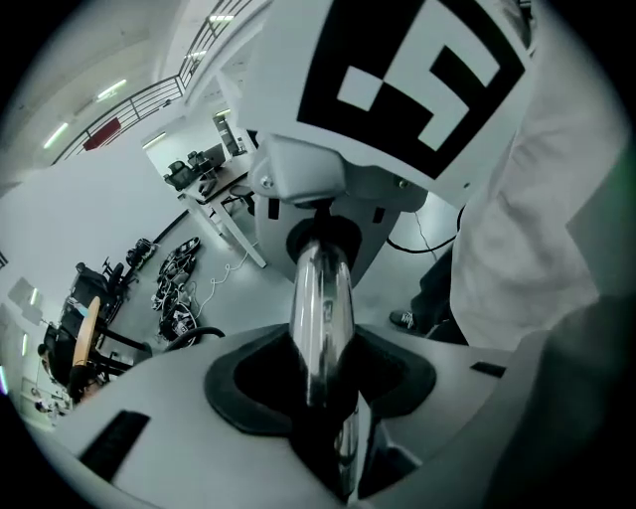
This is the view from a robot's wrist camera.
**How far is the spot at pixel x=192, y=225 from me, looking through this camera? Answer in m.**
Approximately 2.38 metres.

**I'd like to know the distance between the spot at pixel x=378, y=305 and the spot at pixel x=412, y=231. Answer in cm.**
Roughly 80 centimetres.

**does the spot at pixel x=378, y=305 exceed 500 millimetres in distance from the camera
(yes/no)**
Yes

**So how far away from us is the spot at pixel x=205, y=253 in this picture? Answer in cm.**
I'd say 171 centimetres.

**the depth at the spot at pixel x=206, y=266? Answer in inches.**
Roughly 61 inches from the viewpoint.

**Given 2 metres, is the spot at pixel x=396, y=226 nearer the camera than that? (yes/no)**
Yes

